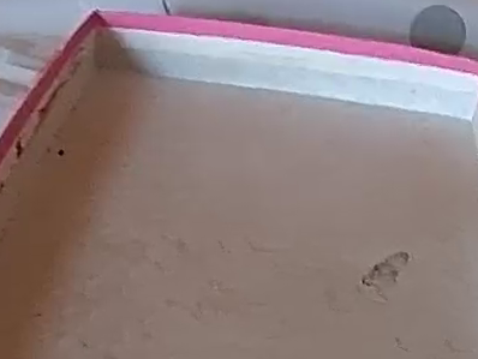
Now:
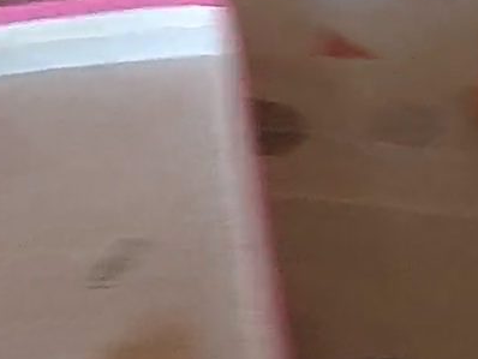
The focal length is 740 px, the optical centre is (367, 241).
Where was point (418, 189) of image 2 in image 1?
out of view
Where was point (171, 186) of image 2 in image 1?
[434, 218]
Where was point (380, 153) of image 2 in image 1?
out of view
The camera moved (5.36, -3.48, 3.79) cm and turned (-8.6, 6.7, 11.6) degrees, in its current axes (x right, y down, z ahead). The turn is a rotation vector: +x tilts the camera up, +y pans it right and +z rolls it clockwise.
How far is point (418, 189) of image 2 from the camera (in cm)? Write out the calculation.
Match in image 1: out of view, so can't triangulate
Depth by eye ≈ 27.0 cm
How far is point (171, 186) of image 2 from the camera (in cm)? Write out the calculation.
Match in image 1: (434, 218)
Lens distortion: too large to triangulate
Depth by eye ≈ 24.8 cm
